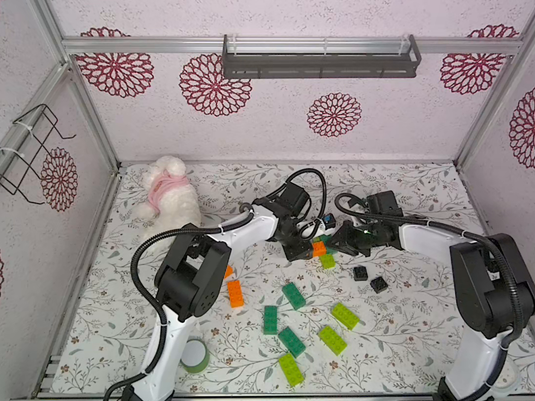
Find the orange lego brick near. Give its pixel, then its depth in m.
(237, 300), 0.916 m
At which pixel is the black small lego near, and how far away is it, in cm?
(379, 285), 94.1 cm
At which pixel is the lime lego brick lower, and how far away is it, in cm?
(334, 341), 84.9 cm
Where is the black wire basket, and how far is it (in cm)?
(10, 167), 73.6 cm
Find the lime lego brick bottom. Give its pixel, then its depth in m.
(291, 370), 0.808 m
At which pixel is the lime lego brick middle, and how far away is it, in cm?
(342, 314), 89.3 cm
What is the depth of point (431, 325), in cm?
88.8
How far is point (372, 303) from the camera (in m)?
0.929
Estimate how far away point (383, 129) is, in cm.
118.7
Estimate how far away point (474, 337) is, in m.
0.561
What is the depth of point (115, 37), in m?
0.943
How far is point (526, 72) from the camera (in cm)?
97.4
